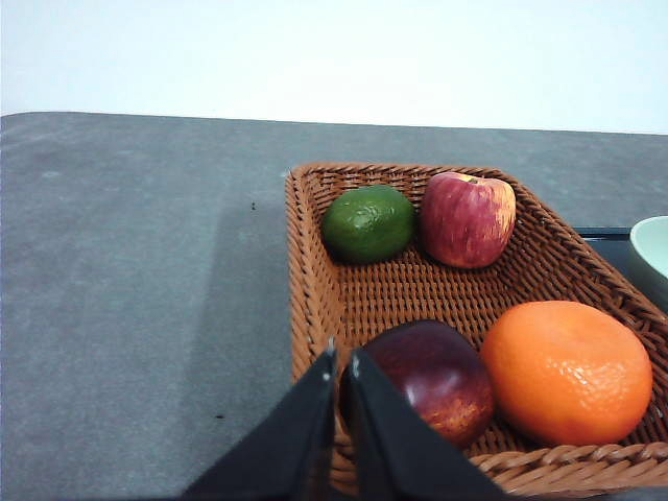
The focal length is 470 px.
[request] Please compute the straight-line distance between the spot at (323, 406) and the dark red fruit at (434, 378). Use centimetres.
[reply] 11.4
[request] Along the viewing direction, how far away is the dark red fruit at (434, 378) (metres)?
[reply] 0.199
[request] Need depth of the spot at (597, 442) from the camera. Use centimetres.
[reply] 20.7
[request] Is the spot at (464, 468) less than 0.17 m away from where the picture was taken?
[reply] Yes.
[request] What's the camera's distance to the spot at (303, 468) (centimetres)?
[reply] 7.5
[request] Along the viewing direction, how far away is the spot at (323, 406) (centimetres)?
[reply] 9.5
